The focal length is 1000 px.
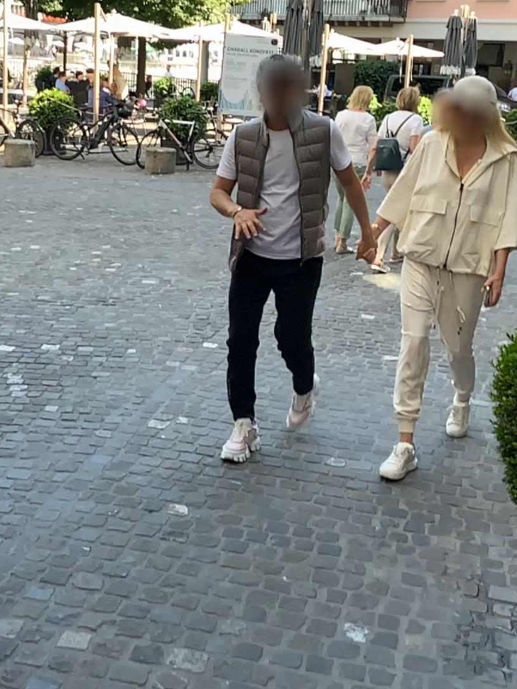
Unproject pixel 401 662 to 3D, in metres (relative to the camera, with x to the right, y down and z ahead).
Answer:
(0.40, 0.90, 2.97)

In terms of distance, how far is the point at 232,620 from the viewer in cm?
314

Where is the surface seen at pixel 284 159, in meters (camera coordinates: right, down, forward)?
(0.11, -0.77, 4.15)

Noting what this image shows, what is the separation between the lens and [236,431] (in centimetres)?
435

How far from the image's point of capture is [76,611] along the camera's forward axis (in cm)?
312

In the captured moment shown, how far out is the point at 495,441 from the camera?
2564 mm

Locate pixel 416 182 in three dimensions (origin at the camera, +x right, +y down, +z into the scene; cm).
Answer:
(68, -70, 432)

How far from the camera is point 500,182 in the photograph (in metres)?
4.24

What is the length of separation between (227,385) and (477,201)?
1.34 m

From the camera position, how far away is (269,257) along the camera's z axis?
13.9 ft

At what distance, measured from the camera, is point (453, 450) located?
4.68m

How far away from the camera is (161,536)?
3681 millimetres

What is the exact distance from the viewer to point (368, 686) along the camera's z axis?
285cm
